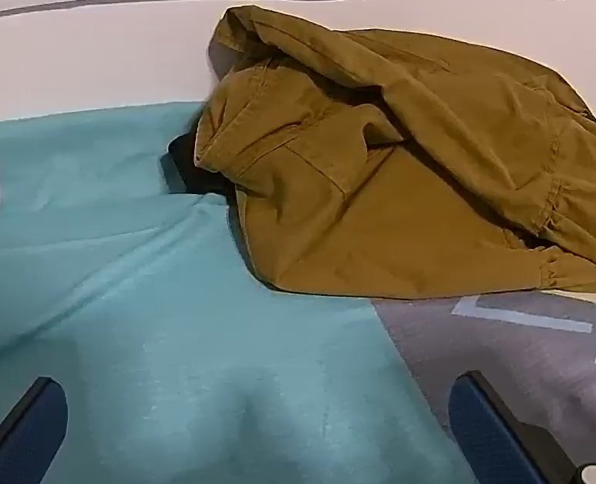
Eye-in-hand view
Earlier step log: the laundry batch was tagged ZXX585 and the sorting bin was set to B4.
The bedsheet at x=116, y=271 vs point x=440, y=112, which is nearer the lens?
The bedsheet at x=116, y=271
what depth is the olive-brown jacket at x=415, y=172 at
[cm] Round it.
33 centimeters
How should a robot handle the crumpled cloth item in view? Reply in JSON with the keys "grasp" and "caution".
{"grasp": "pinch a raised fold of the fabric and lift slowly", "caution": "avoid catching the sheet underneath"}
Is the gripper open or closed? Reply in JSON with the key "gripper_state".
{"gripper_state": "open"}
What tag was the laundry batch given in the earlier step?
The laundry batch was tagged ZXX585.
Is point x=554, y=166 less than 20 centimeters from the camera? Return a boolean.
False
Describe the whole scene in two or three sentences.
A crumpled mustard-brown garment lies on top of teal and grey fabric, with a small dark item partly showing at its left edge. A pale surface runs across the back, and two dark gripper fingers reach in from the bottom corners.
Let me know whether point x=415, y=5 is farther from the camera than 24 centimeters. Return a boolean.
True
